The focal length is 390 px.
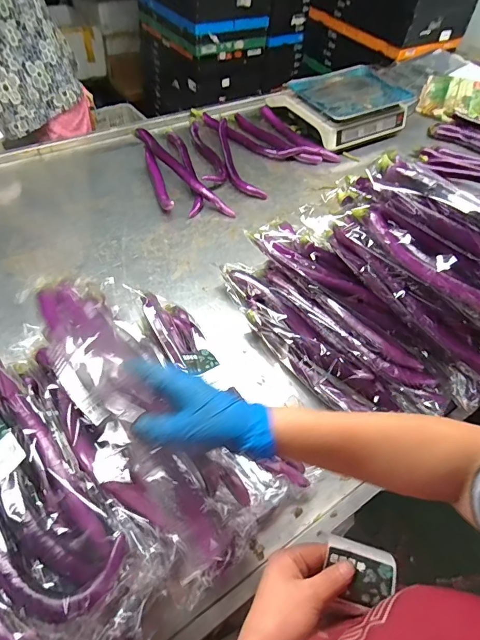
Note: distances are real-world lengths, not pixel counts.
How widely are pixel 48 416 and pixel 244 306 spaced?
363mm

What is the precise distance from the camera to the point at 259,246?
27.19 inches

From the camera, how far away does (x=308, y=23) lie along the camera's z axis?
2.019 metres

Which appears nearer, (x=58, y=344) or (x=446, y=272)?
(x=58, y=344)

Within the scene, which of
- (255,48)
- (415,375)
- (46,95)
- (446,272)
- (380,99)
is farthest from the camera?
(255,48)

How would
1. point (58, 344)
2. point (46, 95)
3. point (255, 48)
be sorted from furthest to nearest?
1. point (255, 48)
2. point (46, 95)
3. point (58, 344)

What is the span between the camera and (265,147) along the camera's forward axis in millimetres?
1133

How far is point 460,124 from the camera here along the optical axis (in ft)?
4.120

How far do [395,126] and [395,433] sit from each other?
119.4 cm

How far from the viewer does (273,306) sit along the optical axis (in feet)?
2.327

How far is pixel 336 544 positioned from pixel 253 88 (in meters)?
2.263

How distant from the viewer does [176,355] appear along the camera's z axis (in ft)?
1.842

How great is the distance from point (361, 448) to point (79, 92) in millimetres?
1215

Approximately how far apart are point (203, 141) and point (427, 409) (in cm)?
90.2

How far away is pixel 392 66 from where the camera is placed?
1.647m

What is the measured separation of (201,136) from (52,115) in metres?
0.405

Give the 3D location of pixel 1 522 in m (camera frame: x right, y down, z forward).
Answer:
(-0.233, 0.198, 0.385)

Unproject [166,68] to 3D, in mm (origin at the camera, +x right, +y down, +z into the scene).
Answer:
(-386, -1311, 2049)

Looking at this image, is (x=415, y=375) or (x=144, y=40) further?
(x=144, y=40)

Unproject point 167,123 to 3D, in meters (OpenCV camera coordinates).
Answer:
(-0.215, -0.582, 1.164)

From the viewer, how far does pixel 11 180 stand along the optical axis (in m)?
1.005

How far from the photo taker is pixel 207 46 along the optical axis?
6.019 ft

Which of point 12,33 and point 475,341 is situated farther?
point 12,33
